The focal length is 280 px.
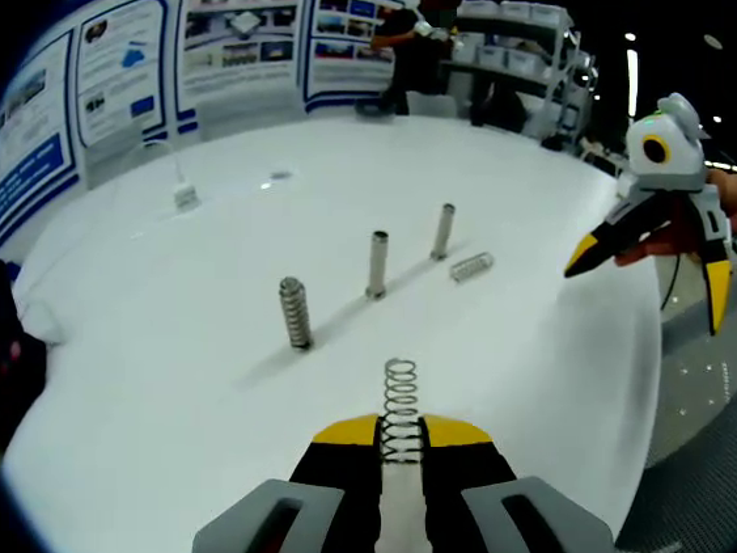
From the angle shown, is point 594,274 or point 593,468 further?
point 594,274

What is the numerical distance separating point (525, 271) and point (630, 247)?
0.12m

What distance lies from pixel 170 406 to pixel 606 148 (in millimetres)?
6301

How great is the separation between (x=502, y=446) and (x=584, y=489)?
0.240 feet

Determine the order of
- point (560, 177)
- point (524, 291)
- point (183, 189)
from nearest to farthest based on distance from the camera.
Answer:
point (524, 291) < point (183, 189) < point (560, 177)

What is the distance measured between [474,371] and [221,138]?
39.98 inches

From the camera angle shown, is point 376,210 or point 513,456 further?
point 376,210

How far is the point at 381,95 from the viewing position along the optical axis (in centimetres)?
225.2

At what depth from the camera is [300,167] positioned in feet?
1.58

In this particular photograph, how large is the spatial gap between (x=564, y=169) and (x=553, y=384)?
984 millimetres

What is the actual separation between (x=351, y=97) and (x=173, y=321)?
2.50m

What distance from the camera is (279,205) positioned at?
1.162 ft

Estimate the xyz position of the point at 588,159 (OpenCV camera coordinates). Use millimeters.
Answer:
(3925, -2213, 3544)

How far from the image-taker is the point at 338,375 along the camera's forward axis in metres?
0.17

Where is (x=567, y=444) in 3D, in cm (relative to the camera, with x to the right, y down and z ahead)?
(12.9, 11.1, 12.3)

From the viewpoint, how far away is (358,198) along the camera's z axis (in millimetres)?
376

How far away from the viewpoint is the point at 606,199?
0.59 metres

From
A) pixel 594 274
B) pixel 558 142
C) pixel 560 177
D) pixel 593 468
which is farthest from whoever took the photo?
pixel 558 142

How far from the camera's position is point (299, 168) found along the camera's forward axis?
473 millimetres

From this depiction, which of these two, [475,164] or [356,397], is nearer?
[356,397]

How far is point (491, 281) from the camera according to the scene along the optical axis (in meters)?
0.25

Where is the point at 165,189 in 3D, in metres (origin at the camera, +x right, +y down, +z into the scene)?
(-0.409, -0.175, 0.427)

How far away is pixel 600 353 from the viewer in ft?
0.59
